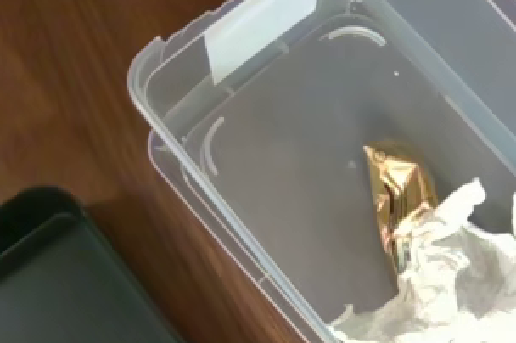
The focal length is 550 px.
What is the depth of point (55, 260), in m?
0.341
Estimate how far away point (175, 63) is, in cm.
27.7
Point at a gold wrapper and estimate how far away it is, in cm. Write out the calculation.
Pixel: (404, 196)
Endpoints: (376, 210), (436, 199)
Size in pixels = sqrt((436 - 376)^2 + (210 - 199)^2) = 61 px
Actual size: about 3.8 cm
Distance = focal length * actual size / size in pixels = 550 * 3.8 / 61 = 34.3 cm
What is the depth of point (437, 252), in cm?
30.8
